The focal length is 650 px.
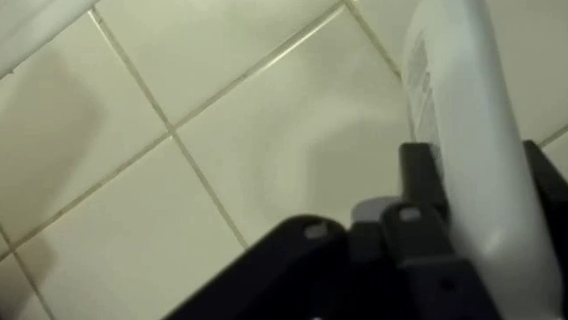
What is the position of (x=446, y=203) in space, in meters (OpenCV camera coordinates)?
(0.035, 0.009, 0.136)

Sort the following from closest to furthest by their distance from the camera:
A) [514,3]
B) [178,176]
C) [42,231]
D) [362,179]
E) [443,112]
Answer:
[443,112], [514,3], [362,179], [178,176], [42,231]

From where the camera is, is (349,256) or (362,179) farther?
(362,179)

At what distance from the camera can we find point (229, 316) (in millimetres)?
101

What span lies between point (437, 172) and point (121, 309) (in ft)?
0.836

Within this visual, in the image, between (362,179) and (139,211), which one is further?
(139,211)

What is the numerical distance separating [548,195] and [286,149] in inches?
7.92

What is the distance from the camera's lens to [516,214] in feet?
0.432

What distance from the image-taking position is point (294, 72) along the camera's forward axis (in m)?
0.323

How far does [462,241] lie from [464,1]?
7.9 cm

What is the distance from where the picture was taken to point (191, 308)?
0.340ft

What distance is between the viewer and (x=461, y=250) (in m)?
0.133

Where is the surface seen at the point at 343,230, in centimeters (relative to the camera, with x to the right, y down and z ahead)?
(1.1, 1.3, 12.3)

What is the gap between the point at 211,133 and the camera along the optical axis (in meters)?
0.339

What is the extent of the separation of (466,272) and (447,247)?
0.043 feet

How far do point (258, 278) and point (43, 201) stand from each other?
291mm

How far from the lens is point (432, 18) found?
182mm

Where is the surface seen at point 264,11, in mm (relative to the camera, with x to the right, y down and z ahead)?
(-10, -76, 328)

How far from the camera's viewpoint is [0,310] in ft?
1.252

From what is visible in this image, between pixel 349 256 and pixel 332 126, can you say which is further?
pixel 332 126

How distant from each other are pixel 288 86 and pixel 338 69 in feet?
0.089

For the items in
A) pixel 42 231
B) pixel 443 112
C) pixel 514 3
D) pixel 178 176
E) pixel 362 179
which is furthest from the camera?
pixel 42 231

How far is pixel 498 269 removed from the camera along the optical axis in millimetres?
128
